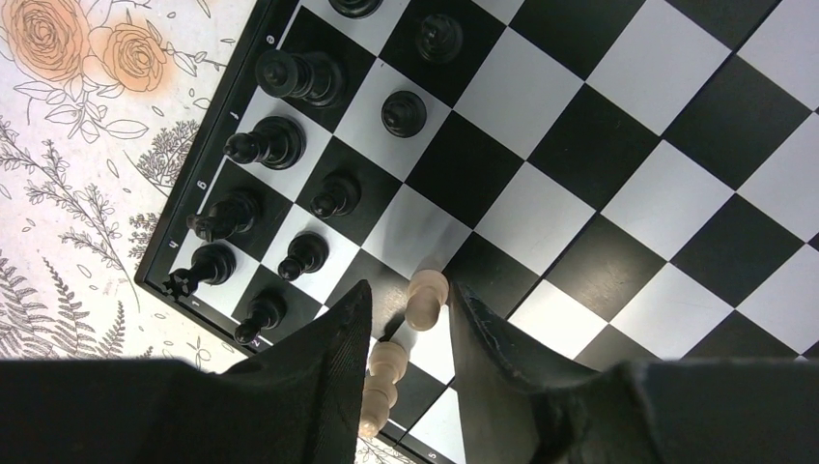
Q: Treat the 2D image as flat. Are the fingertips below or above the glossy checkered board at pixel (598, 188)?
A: The fingertips appear below the glossy checkered board at pixel (598, 188) in the 2D image.
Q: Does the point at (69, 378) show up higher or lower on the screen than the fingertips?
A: In the image, the point at (69, 378) appears lower than the fingertips.
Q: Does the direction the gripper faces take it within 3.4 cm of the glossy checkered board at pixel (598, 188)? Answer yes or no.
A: no
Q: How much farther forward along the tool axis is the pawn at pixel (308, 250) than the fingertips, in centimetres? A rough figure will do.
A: Along where the gripper points, the separation between its tips and the pawn at pixel (308, 250) is 2 cm.
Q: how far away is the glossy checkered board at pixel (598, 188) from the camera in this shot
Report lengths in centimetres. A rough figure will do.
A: The camera is separated from the glossy checkered board at pixel (598, 188) by 15 cm.
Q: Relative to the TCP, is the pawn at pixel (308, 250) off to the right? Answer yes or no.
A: no
